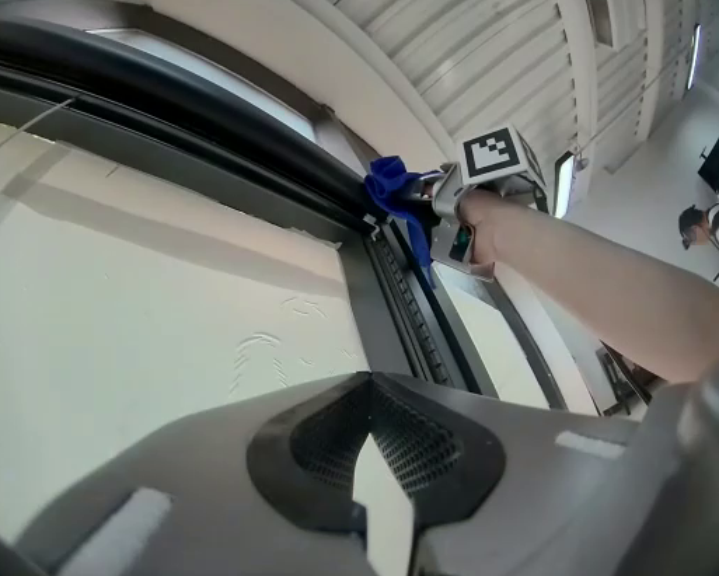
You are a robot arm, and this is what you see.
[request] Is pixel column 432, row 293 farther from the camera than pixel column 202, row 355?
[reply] yep
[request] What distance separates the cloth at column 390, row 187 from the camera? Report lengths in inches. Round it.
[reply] about 10 in
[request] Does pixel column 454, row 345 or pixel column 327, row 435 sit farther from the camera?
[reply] pixel column 454, row 345
